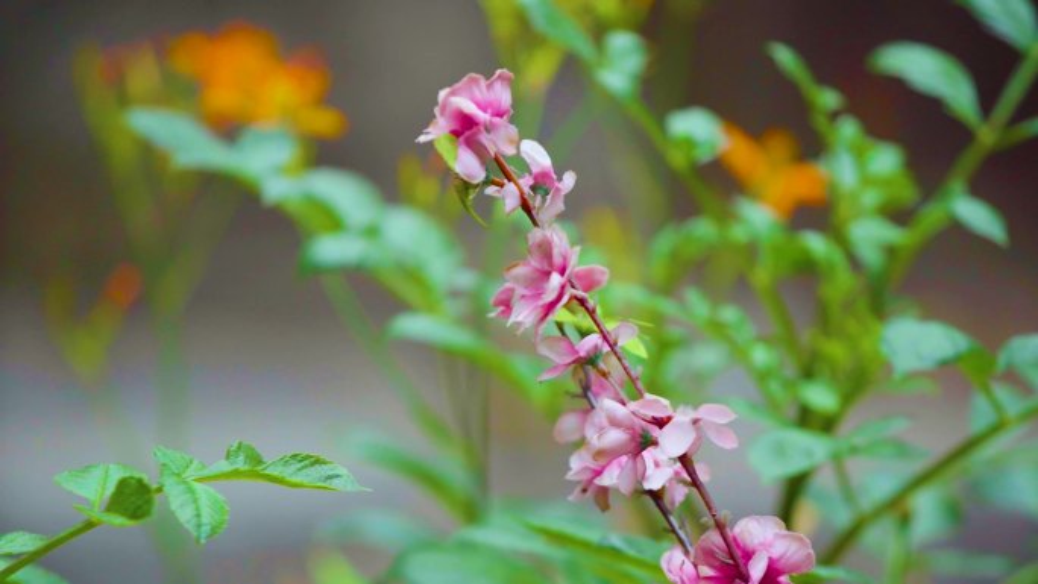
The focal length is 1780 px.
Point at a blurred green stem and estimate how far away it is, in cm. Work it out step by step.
Pixel: (384, 358)
Edge pixels: (323, 275), (452, 449)
Apparent size = sqrt((452 - 323)**2 + (449 - 275)**2) = 217 px
Actual size ~ 8.2 cm
Depth = focal length * actual size / apparent size = 1780 * 8.2 / 217 = 67.3 cm
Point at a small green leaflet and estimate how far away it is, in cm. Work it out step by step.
Pixel: (931, 76)
Edge pixels: (880, 47), (979, 106)
Apparent size = sqrt((979 - 880)**2 + (106 - 47)**2) = 115 px
Actual size ~ 3.2 cm
Depth = focal length * actual size / apparent size = 1780 * 3.2 / 115 = 49.5 cm
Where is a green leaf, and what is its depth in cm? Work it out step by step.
Pixel: (421, 470)
Edge pixels: (351, 436), (475, 499)
Apparent size = sqrt((475 - 351)**2 + (499 - 436)**2) = 139 px
Actual size ~ 4.6 cm
Depth = focal length * actual size / apparent size = 1780 * 4.6 / 139 = 58.9 cm
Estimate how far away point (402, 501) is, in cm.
88.2
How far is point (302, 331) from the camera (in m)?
0.88
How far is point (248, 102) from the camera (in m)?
0.64
